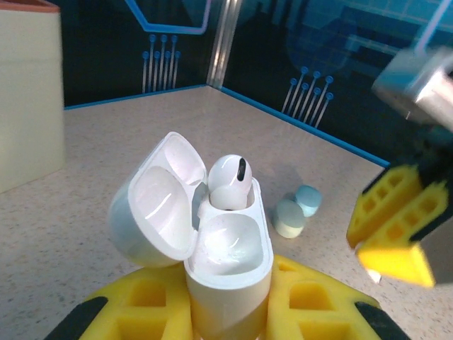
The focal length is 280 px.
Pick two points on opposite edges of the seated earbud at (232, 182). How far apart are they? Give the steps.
Real span: about 1.5 cm
Edges: (208, 182), (251, 182)
Span in pixels = 251 - 208 = 43 px
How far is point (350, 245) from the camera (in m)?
0.190
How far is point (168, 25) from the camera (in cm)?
67.9
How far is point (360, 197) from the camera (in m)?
0.199
